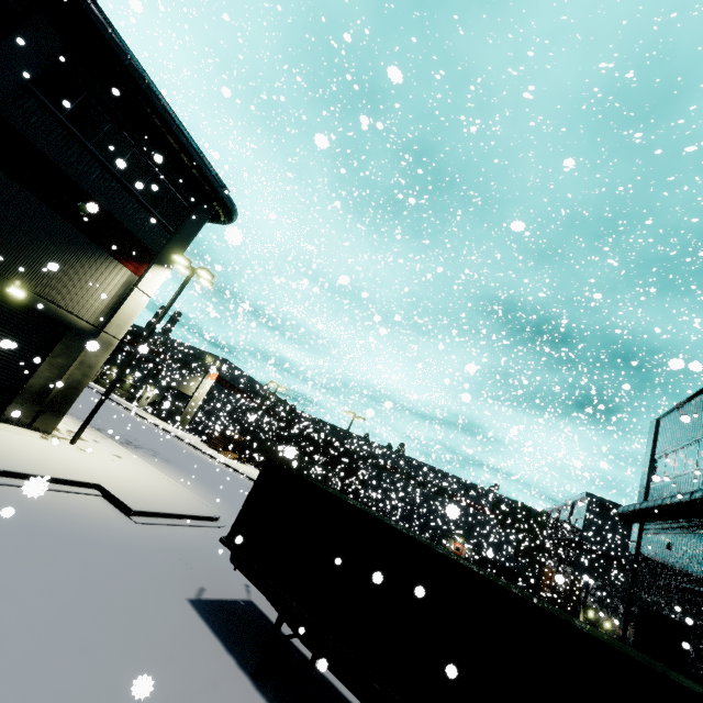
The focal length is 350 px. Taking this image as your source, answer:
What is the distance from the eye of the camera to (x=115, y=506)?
11.7 m

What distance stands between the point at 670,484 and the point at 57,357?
30.0 metres

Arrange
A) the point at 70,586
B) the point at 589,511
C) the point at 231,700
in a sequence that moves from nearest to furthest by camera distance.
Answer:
1. the point at 231,700
2. the point at 70,586
3. the point at 589,511

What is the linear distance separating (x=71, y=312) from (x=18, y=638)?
13.2 m

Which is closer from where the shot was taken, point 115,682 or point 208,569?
point 115,682

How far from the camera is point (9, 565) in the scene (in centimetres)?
665

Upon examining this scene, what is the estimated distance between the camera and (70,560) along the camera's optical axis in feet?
25.3

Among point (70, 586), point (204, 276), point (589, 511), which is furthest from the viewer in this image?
point (589, 511)

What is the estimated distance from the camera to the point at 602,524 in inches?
1833

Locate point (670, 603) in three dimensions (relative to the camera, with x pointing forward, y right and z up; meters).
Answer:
(14.71, 13.35, -10.55)

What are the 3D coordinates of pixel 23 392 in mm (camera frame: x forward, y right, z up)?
(14305, -13344, -1676)

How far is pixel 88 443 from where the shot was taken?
1709cm

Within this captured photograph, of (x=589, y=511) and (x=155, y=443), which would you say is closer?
(x=155, y=443)

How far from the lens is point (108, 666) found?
18.0 feet

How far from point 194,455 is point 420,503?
117ft

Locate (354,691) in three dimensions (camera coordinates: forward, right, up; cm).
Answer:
(613, 5, -593)

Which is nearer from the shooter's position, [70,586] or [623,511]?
[70,586]

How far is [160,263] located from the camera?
17.6m

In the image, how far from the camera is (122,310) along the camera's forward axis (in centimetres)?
1661

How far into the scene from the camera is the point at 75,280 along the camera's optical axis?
48.7 feet

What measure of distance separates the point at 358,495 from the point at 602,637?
4656 centimetres

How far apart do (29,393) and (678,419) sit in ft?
105

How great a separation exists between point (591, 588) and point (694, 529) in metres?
13.5
